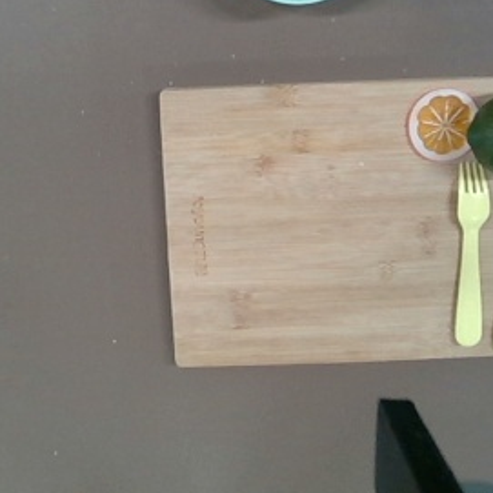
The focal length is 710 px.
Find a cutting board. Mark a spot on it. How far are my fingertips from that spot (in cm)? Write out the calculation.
Where the fingertips would meet: at (176, 415), depth: about 16.4 cm
Cutting board: at (313, 233), depth: about 57.6 cm
Ahead = object depth - fingertip depth = 57.6 - 16.4 = 41.2 cm
Right of the fingertips: about 8.5 cm
Down from the fingertips: about 0.1 cm
Distance = sqrt(ahead^2 + right^2 + down^2) = sqrt(41.2^2 + 8.5^2 + 0.1^2) = 42.1 cm
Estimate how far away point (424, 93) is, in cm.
54.9
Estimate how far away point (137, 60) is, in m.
0.562
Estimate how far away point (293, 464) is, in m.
0.635
